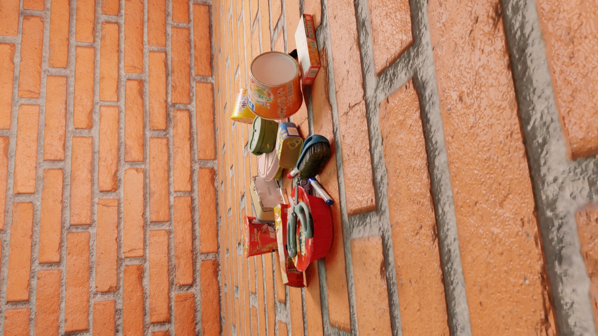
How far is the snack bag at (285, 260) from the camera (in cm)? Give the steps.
Edge pixels: (282, 203), (294, 287)
Real size parallel to the image plane ≈ 21.8 cm
Apparent size = √((294 − 282)² + (287 − 203)²) = 85 px
Focal length ≈ 430 px
Distance from the camera = focal length × real size / apparent size = 430 × 21.8 / 85 = 110.3 cm
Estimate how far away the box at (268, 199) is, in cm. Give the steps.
Edge pixels: (260, 176), (269, 222)
Real size parallel to the image plane ≈ 14.9 cm
Apparent size = √((269 − 260)² + (222 − 176)²) = 47 px
Distance from the camera = focal length × real size / apparent size = 430 × 14.9 / 47 = 136.3 cm
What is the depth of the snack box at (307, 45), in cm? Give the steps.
Edge pixels: (301, 15), (312, 82)
Real size parallel to the image plane ≈ 16.7 cm
Apparent size = √((312 − 301)² + (82 − 15)²) = 68 px
Distance from the camera = focal length × real size / apparent size = 430 × 16.7 / 68 = 105.6 cm
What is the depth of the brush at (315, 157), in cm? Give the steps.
Edge pixels: (321, 135), (305, 179)
Real size parallel to the image plane ≈ 10.7 cm
Apparent size = √((321 − 305)² + (179 − 135)²) = 47 px
Distance from the camera = focal length × real size / apparent size = 430 × 10.7 / 47 = 97.9 cm
